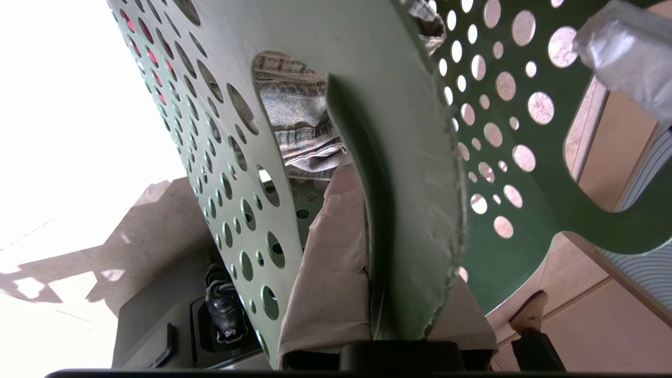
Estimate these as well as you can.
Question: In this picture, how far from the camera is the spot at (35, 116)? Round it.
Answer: Roughly 38 cm from the viewpoint.

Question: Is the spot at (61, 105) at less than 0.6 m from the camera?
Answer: Yes.

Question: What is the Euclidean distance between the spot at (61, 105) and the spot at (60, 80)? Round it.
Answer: ~3 cm

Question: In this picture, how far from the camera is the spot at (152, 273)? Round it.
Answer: 60 cm.

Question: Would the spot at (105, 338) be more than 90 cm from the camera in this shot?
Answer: No.

